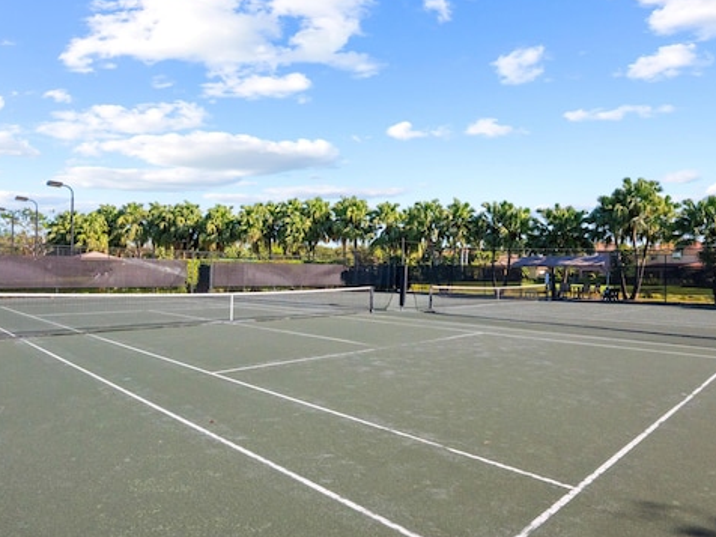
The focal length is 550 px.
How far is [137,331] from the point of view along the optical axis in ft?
50.5

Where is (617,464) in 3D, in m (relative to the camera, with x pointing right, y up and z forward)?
(2.51, -1.89, 5.35)

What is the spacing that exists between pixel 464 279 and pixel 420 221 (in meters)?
14.7

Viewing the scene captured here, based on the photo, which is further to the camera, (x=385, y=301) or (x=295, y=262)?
(x=295, y=262)

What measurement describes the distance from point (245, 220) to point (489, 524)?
5922 cm

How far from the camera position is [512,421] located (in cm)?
671

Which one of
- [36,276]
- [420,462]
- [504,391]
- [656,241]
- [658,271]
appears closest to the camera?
[420,462]

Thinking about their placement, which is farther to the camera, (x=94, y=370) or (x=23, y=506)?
(x=94, y=370)

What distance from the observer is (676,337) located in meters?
15.9

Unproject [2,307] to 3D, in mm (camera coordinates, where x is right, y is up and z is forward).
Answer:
(-15144, -1664, 23217)

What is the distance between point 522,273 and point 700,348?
109 ft

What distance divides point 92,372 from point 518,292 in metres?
34.8

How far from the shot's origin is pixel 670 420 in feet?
22.7

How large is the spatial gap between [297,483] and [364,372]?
16.7 ft

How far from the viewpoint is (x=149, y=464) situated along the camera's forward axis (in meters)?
5.16

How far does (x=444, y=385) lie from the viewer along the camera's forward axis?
8763 millimetres

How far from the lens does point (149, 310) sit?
903 inches

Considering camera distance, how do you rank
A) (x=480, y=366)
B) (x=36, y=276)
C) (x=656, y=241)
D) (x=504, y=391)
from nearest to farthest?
(x=504, y=391) < (x=480, y=366) < (x=36, y=276) < (x=656, y=241)

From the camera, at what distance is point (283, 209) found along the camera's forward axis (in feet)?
204

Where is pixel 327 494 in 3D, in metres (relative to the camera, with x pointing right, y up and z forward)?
(-0.26, -1.86, 4.56)

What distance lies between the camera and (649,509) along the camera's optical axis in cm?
438

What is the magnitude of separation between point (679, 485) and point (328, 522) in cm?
313

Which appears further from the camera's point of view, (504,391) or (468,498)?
(504,391)
